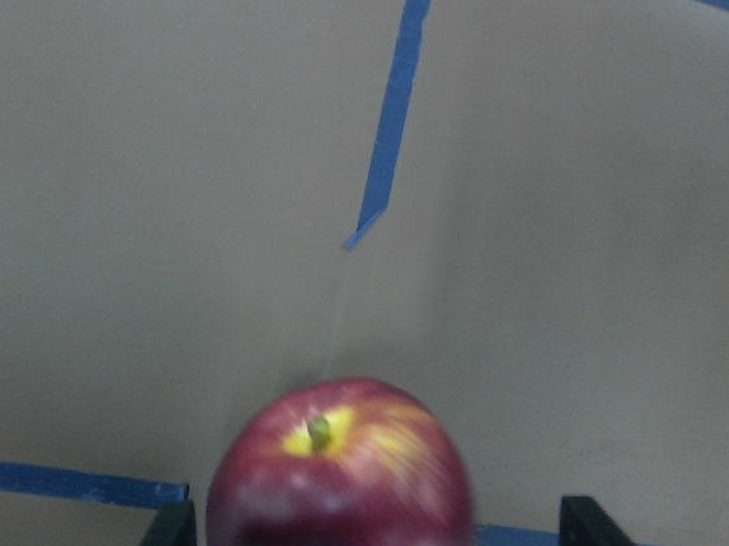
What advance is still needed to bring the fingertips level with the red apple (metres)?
Around 0.032 m forward.
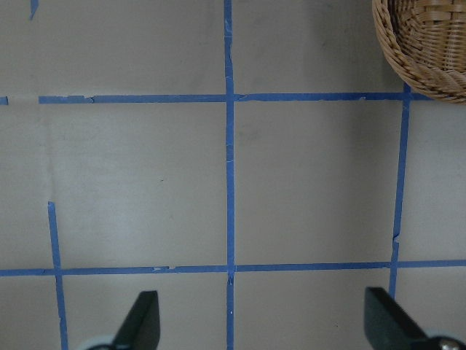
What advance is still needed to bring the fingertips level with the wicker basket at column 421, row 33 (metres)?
Around 0.291 m forward.
